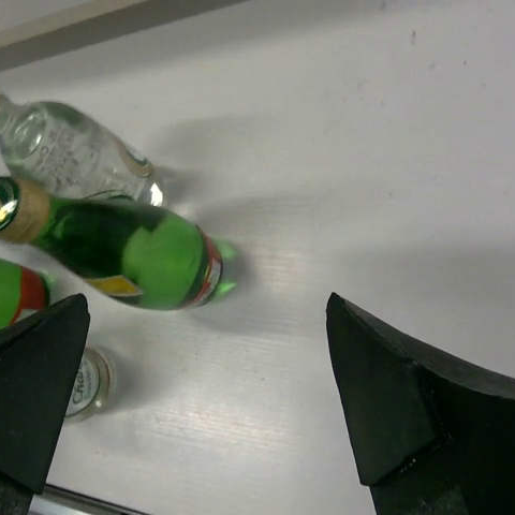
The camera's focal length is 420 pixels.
[INFO] fingertip-to-Perrier bottle seen at (145, 256) lateral offset: 0.037 m to the left
[INFO] the green-and-gold cap seen at (12, 209) left or right of hand: Left
[INFO] fingertip approach offset of the Perrier bottle seen at (145, 256): 0.069 m
